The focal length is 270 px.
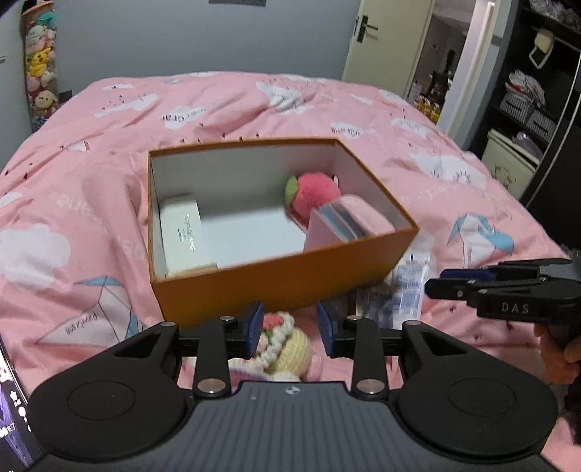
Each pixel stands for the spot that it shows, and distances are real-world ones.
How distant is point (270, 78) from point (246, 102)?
1.031 ft

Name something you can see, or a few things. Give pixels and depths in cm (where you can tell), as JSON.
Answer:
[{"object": "pink plush strawberry", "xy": [314, 195], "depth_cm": 41.4}, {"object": "crocheted yellow doll", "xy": [287, 349], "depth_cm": 23.0}, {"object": "pink bed", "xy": [90, 174], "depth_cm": 28.5}, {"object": "white carton", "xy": [181, 232], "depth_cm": 34.9}, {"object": "leaning pink case", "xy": [348, 221]}]

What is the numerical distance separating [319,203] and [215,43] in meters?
1.943

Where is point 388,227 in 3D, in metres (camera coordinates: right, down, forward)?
(0.125, -0.019, 0.335)

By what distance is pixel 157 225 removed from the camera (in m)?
0.309

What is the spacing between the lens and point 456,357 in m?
0.064

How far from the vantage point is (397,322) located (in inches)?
13.09

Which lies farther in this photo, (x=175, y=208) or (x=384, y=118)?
(x=384, y=118)

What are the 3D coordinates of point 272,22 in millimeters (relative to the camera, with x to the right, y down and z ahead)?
(-148, -1699, 1575)

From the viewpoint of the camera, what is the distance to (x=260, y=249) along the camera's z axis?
1.293ft

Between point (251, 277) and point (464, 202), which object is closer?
point (251, 277)

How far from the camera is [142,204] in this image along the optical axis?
0.369 m

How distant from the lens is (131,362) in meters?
0.062

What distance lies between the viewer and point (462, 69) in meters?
2.363

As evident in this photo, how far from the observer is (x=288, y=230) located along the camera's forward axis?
1.411 feet

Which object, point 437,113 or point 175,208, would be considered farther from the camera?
point 437,113

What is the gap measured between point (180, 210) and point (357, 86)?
1.411 m

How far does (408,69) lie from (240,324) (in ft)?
9.448
